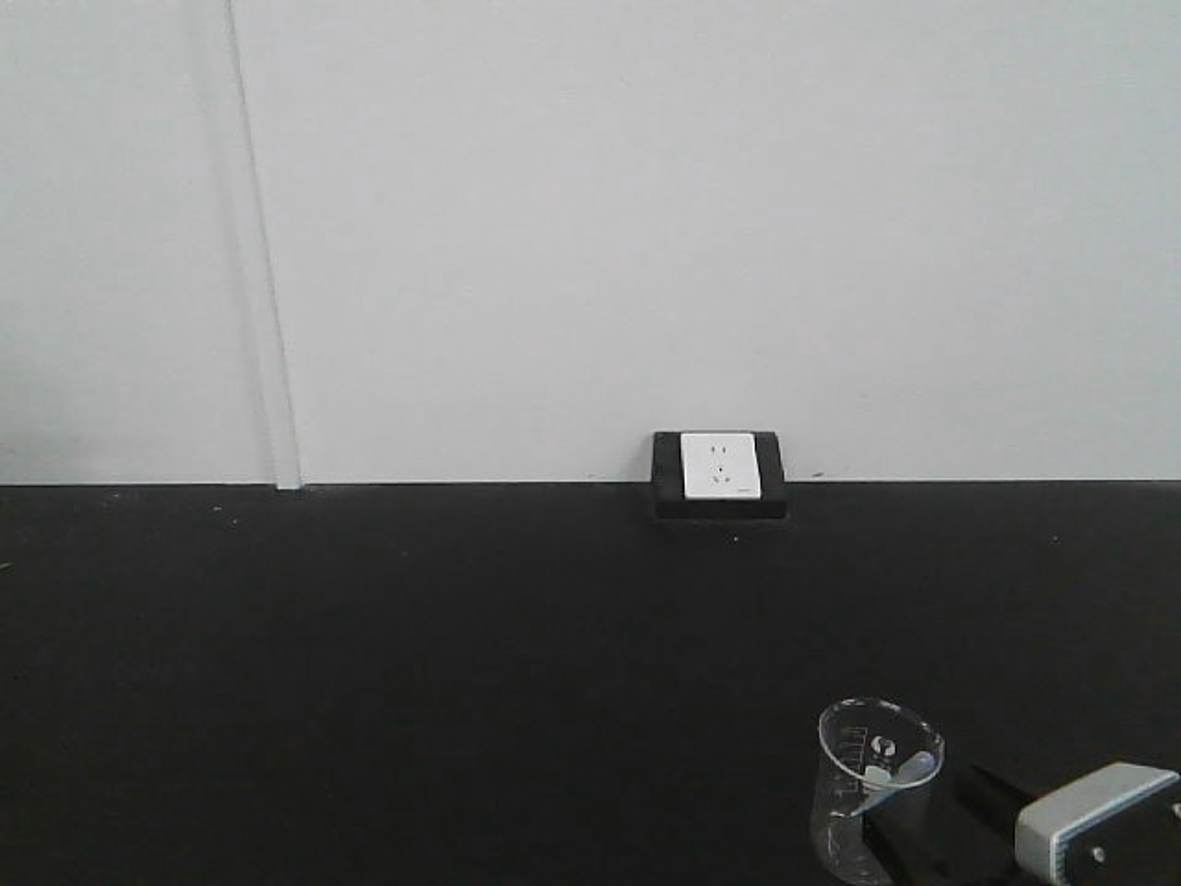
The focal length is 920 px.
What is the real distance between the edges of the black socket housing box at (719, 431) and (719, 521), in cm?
10.8
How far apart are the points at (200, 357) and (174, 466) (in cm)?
14.8
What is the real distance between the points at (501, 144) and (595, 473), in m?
0.392
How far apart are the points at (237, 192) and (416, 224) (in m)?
0.190
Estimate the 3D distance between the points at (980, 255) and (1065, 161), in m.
0.128
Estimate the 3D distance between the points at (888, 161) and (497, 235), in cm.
42.1
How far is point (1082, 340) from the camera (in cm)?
104.0
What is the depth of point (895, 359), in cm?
104.8
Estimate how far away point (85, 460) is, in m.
1.086
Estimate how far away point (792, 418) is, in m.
1.067
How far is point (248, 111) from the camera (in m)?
0.921
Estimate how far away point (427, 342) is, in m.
1.025
